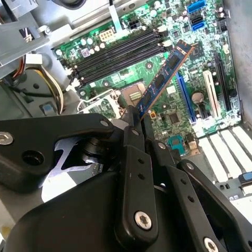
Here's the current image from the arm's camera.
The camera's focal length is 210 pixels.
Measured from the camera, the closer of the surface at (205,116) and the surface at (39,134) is the surface at (39,134).
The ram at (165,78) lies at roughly 14.2 centimeters from the camera.
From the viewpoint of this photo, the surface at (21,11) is 24.9 centimeters away.
